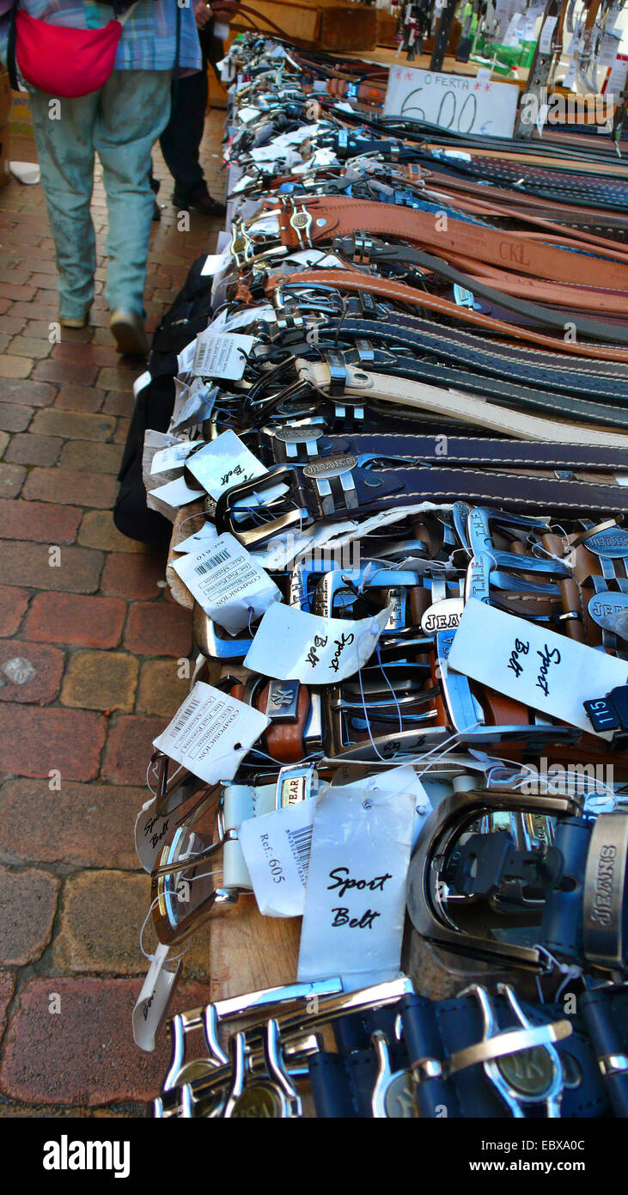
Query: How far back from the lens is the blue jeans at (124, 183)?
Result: 3.02 metres.
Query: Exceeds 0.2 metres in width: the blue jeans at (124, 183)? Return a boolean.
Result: True
